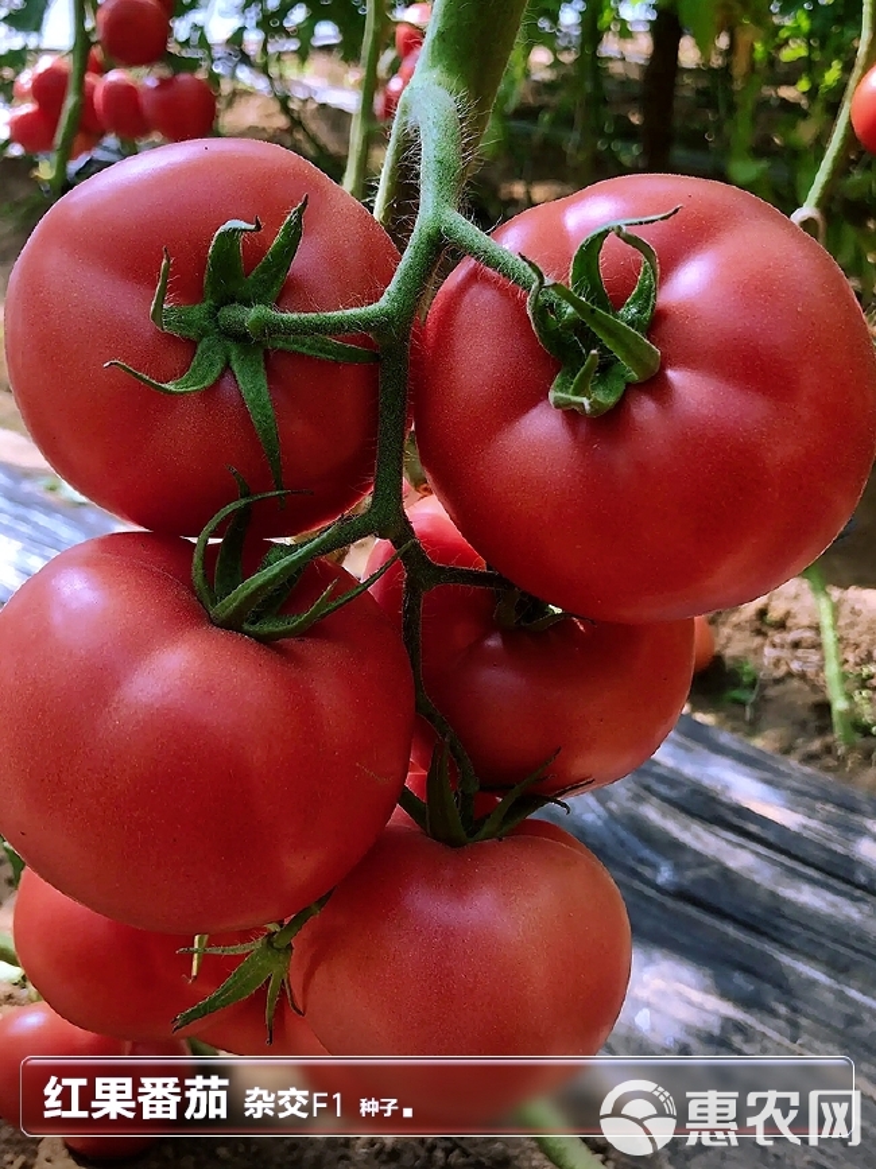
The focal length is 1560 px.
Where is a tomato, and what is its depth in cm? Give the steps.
Location: (466, 960)
Opposite edges: (294, 985), (628, 939)
Size in the image = sqrt((628 - 294)^2 + (985 - 939)^2) = 337 px
Real size: about 7.5 cm
Depth = focal length * real size / size in the image = 1560 * 7.5 / 337 = 34.7 cm
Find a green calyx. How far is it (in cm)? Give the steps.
Location: (233, 330)
Opposite edges: (239, 220), (276, 486)
Size in the image = sqrt((276 - 239)^2 + (486 - 220)^2) = 269 px
Real size: about 5.4 cm
Depth = focal length * real size / size in the image = 1560 * 5.4 / 269 = 31.3 cm
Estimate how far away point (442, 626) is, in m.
0.36
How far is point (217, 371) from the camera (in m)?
0.31
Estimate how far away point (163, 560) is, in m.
0.32
